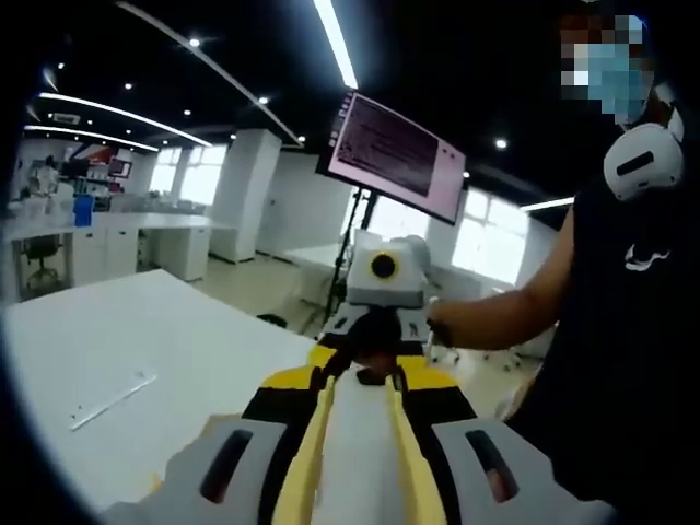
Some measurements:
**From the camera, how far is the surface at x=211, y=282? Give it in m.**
2.727 m

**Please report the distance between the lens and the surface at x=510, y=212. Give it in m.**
4.262 m

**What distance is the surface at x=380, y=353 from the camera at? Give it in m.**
0.235 m

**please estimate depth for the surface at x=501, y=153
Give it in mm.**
2849 mm

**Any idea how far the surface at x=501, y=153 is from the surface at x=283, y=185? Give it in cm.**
431.7 cm

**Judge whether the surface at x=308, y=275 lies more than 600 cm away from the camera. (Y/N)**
N

